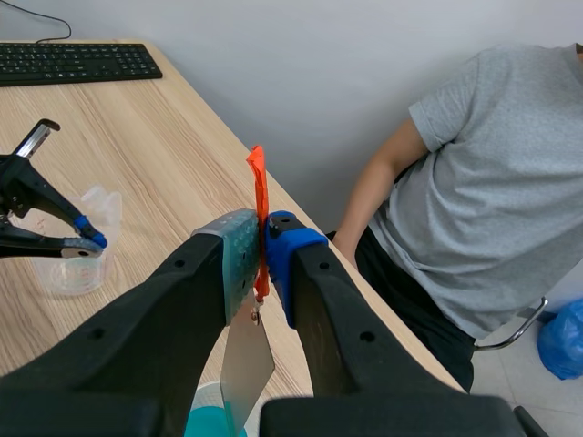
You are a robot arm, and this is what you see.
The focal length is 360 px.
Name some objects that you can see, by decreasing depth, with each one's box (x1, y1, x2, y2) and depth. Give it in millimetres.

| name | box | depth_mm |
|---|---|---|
| blue plastic bag | [537, 300, 583, 380] | 1467 |
| metal chair | [475, 297, 548, 351] | 828 |
| black keyboard | [0, 43, 162, 86] | 628 |
| clear plastic cup | [20, 186, 122, 296] | 406 |

